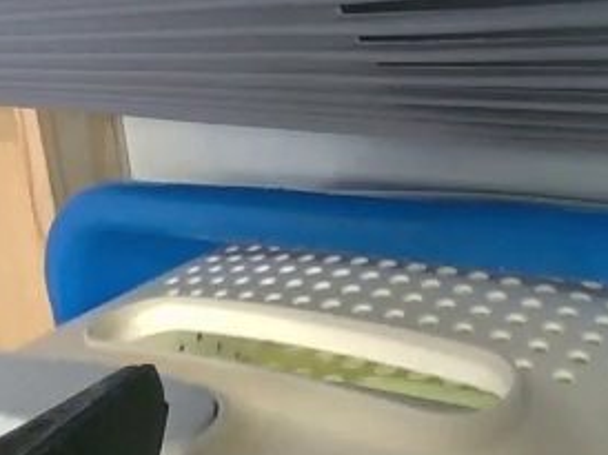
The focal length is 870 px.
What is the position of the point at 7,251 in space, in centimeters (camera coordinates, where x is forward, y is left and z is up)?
(54.8, 17.6, -1.5)

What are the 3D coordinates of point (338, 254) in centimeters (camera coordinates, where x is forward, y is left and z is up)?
(29.0, -1.2, -0.9)

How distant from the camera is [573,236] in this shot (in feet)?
0.772

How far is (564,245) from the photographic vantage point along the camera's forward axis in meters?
0.236

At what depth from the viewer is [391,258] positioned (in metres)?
0.277

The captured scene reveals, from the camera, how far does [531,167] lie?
34.5 centimetres

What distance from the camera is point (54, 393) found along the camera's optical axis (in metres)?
0.209

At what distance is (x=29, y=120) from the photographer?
16.84 inches

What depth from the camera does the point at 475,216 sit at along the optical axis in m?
0.255

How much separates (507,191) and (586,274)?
12.3 cm

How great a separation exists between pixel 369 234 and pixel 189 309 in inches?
2.38

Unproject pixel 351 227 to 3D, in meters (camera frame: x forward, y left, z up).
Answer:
(0.281, -0.016, 0.000)

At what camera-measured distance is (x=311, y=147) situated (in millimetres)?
404

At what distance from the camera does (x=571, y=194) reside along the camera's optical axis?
0.339m
